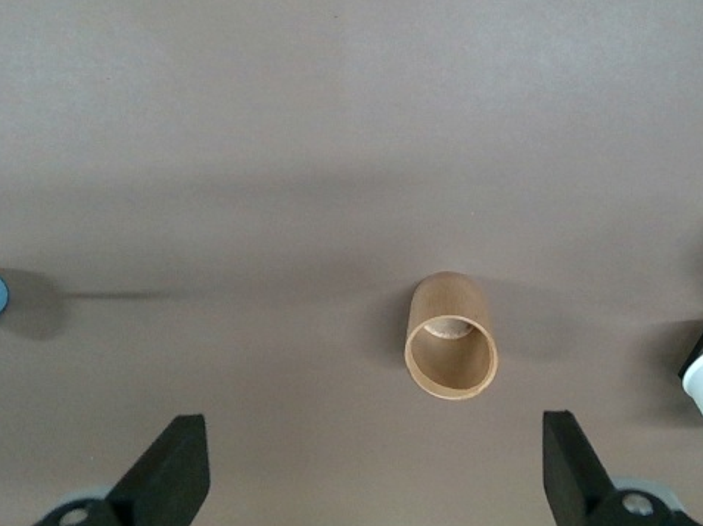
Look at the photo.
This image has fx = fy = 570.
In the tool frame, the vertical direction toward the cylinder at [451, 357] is down.
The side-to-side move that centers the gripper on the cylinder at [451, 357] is 5.2 centimetres right.
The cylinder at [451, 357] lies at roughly 57.6 centimetres from the camera.
